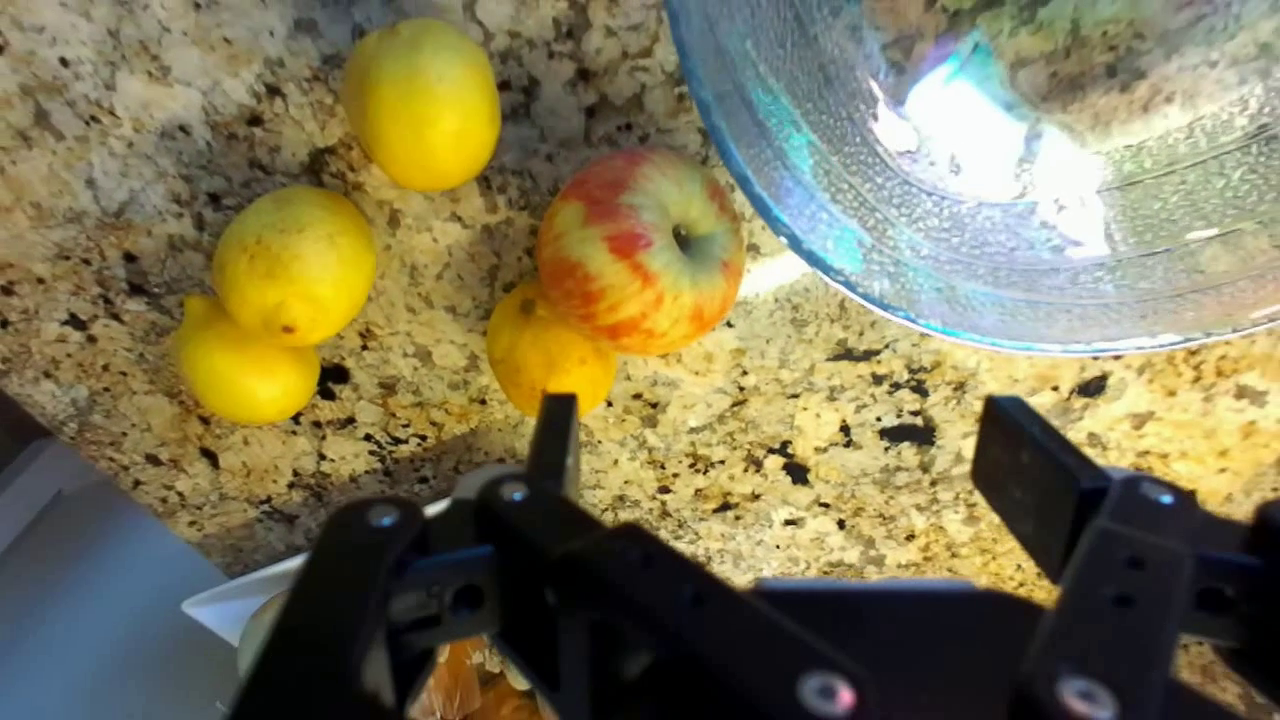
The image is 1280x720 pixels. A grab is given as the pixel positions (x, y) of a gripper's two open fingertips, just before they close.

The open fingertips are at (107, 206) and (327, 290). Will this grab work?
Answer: No

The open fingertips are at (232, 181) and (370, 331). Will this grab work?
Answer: Yes

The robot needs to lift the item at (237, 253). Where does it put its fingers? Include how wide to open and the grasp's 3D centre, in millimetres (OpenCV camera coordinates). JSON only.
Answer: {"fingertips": [[214, 194], [383, 321]], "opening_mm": 82, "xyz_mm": [-145, -43, 313]}

